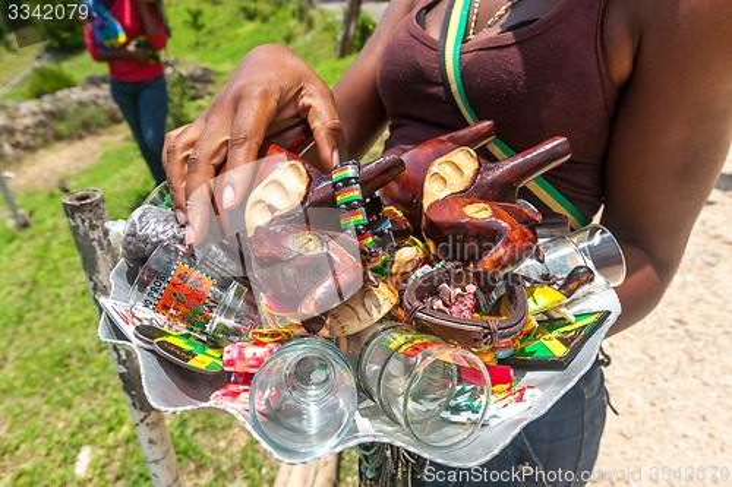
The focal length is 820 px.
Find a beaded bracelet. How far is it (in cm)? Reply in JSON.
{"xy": [360, 214], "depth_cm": 50.5}
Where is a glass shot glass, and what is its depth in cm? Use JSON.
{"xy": [425, 386], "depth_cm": 50.5}
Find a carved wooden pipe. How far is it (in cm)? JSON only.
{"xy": [480, 231], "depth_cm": 49.4}
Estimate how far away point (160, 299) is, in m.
0.543
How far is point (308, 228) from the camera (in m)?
0.508
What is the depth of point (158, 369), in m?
0.499
